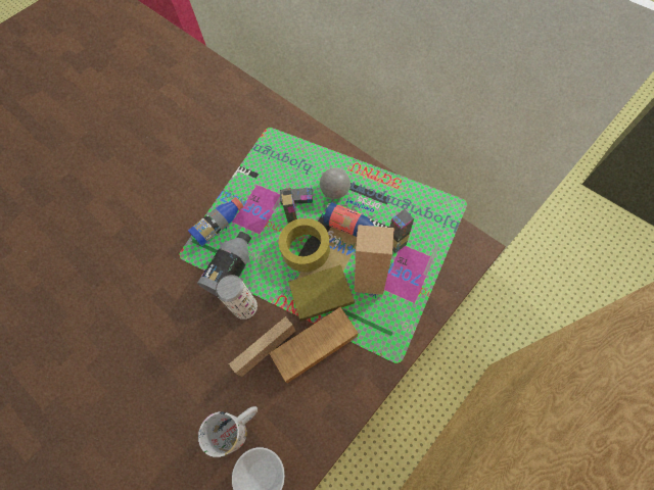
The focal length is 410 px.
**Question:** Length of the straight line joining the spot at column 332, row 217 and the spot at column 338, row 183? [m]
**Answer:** 0.081

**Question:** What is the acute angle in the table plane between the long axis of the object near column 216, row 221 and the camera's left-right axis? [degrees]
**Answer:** 45

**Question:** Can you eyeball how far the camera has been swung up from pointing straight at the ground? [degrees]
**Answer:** 25

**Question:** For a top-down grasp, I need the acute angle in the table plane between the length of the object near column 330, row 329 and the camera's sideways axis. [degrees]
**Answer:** 33

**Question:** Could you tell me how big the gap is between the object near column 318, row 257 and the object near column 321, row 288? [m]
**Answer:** 0.013

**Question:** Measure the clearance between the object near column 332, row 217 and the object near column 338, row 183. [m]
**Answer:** 0.014

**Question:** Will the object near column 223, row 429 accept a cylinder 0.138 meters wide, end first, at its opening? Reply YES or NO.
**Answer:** NO

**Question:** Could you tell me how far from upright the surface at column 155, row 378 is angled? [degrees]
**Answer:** 90

